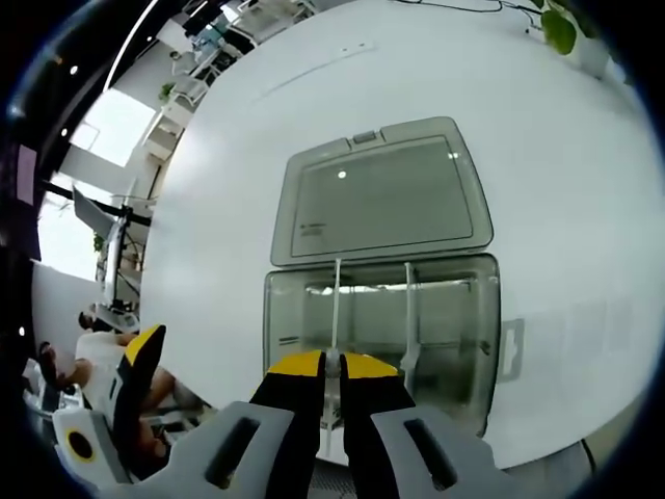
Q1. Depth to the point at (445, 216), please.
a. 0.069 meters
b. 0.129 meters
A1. b. 0.129 meters

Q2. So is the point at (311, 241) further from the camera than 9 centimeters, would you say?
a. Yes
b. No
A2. a. Yes

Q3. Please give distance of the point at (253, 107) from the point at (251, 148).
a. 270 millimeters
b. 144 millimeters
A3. b. 144 millimeters

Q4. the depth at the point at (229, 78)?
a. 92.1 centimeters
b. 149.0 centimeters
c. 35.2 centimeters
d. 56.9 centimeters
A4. d. 56.9 centimeters

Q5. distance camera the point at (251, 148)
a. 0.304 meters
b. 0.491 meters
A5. a. 0.304 meters

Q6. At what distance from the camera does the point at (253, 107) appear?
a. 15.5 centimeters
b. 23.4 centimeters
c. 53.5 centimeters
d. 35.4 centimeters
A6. d. 35.4 centimeters

